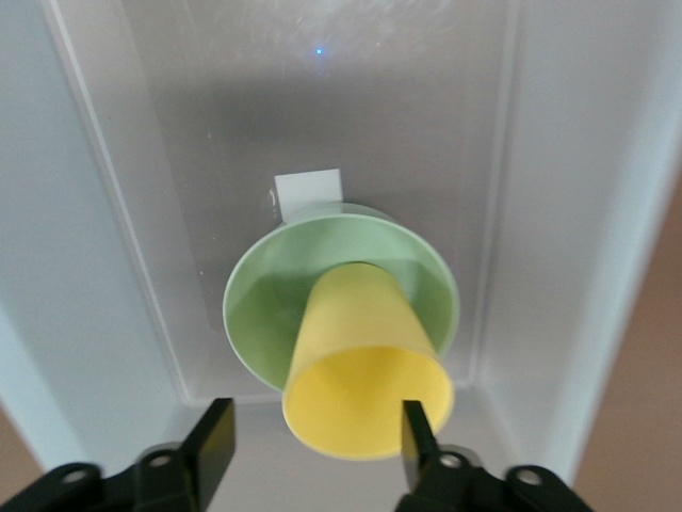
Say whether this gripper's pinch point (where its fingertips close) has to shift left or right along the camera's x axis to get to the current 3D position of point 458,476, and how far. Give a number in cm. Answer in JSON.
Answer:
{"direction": "right", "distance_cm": 4.0}

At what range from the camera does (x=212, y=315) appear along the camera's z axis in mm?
265

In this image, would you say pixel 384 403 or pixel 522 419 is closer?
pixel 384 403

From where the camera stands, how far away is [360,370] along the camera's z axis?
9.22 inches

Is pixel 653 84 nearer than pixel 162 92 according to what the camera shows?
Yes

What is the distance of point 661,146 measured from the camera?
131 millimetres

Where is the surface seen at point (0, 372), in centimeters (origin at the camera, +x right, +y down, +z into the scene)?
(-12.9, 4.2, 15.4)

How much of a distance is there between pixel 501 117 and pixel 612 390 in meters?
0.237

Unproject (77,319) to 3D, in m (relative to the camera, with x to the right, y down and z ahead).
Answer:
(-0.127, 0.028, 0.194)

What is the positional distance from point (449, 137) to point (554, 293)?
0.312 feet

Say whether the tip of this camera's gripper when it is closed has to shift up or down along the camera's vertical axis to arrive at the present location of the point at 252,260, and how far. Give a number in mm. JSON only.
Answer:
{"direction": "up", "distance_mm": 62}

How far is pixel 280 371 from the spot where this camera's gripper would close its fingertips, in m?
0.075

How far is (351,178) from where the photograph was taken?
22.5 cm

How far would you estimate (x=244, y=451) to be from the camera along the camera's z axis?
27.3 centimetres

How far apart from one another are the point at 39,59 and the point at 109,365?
149mm

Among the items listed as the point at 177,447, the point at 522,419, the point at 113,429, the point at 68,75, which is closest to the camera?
the point at 177,447

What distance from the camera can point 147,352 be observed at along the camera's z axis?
256 mm

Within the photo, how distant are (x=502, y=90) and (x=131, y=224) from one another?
212 millimetres

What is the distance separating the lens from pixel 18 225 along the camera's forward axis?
6.43 inches

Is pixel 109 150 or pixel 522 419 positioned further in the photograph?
pixel 522 419

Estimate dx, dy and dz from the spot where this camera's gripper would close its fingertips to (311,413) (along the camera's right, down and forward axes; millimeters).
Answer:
(-5, 11, 35)

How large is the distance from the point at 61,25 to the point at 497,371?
0.301m

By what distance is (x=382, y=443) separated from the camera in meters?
0.198

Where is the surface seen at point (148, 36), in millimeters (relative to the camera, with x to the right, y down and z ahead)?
(-90, -103, 189)

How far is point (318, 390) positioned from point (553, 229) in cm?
14.0

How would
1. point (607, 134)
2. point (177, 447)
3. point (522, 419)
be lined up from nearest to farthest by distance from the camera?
point (177, 447) → point (607, 134) → point (522, 419)

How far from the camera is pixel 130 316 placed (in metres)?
0.239
